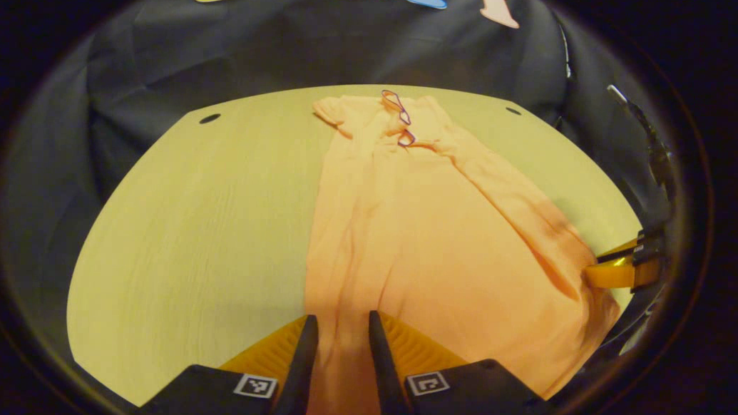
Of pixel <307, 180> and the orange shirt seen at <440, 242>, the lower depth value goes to the orange shirt seen at <440, 242>.
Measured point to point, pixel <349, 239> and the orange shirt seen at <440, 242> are 8.3 cm apart.
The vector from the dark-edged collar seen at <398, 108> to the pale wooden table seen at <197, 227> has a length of 36.4 cm.
